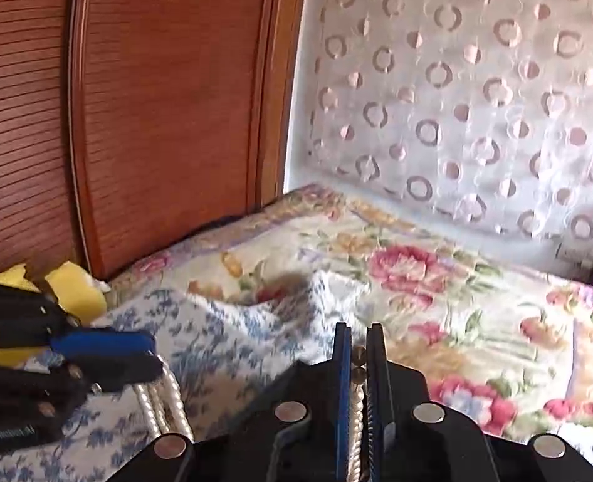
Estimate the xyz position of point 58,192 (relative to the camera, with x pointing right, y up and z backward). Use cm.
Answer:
(-62.7, 12.3, -86.4)

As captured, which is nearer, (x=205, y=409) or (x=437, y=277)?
(x=205, y=409)

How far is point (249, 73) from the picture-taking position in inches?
49.69

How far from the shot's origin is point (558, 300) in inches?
40.54

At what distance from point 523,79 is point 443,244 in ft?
3.37

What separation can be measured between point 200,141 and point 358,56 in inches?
49.88

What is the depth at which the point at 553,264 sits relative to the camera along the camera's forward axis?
176.2cm

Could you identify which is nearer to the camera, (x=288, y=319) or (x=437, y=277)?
(x=288, y=319)

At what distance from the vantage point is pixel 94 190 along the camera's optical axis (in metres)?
0.93

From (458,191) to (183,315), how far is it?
1818 millimetres

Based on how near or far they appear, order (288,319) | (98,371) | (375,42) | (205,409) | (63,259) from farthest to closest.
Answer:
(375,42)
(63,259)
(288,319)
(205,409)
(98,371)

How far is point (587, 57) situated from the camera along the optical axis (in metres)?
1.30

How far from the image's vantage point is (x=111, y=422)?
348mm

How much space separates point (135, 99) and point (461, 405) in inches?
43.00

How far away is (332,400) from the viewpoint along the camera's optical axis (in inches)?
3.25

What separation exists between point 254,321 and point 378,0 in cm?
188.7

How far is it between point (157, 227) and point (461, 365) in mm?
957

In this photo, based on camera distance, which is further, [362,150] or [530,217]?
[362,150]

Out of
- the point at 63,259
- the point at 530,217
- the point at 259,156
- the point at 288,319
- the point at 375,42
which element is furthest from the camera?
the point at 375,42

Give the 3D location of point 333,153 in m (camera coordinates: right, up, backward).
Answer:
(0.222, 0.536, -2.335)

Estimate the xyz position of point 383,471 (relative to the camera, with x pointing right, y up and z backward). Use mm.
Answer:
(16, -46, -66)

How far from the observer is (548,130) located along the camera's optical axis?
1561mm

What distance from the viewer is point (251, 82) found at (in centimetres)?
129.4
